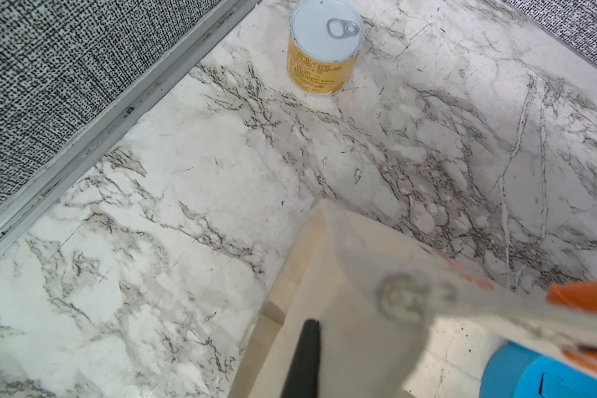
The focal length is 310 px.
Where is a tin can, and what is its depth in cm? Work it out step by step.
Pixel: (325, 43)
Edge pixels: (289, 33), (356, 59)
Span in the image = sqrt((356 - 289)^2 + (59 - 33)^2) = 72 px
Actual span: about 6.9 cm
Depth = focal length * actual span / span in the image = 310 * 6.9 / 72 = 29.7 cm
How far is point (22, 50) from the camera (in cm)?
24.4
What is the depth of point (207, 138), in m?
0.306
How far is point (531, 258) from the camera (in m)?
0.328
